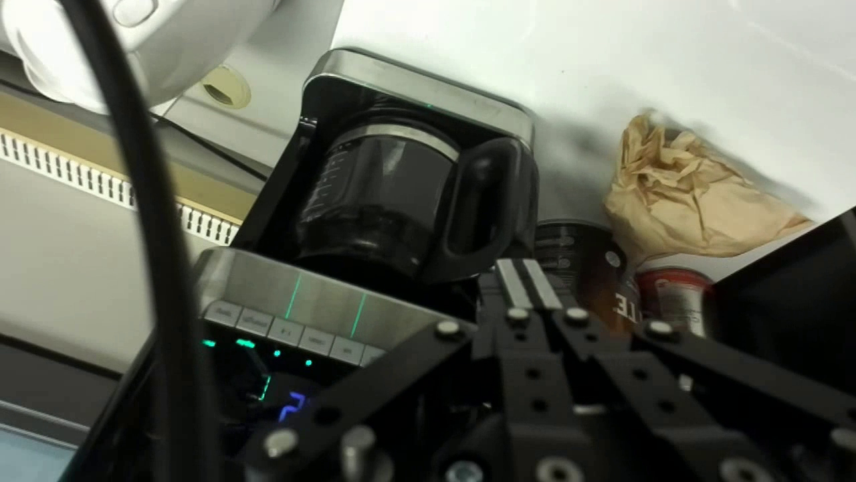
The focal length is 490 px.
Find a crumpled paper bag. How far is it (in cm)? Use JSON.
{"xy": [695, 195], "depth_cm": 39.6}
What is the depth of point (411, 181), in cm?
37.2
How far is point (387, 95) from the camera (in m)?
0.407
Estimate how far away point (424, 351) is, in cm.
11.2
